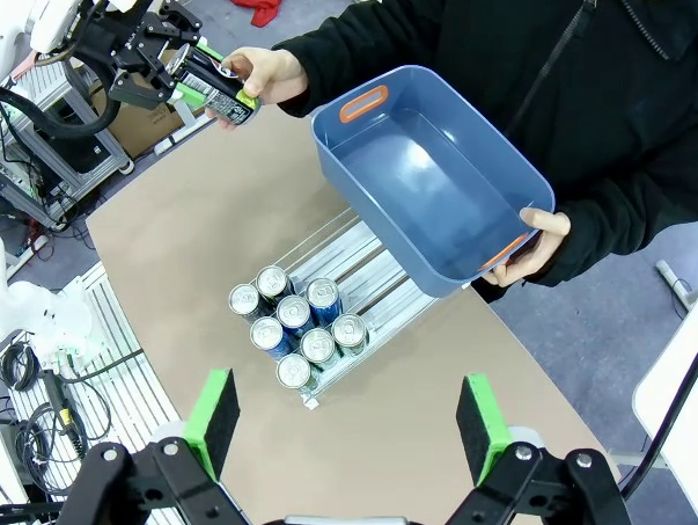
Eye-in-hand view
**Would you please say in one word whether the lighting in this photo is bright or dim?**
Bright

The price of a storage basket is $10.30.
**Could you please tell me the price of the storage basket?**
It is $10.30.

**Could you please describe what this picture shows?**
A person in a dark jacket holds a blue bin and a can that is at a robot gripper, above a table with several more cans standing on a slatted rack.

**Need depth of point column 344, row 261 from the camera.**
about 80.4 centimeters

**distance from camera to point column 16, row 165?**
about 158.8 centimeters

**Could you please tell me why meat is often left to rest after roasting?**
Resting helps the meat keep more of its juices when it is cut.

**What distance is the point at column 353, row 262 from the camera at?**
about 80.3 centimeters

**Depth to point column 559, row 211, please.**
about 49.5 centimeters

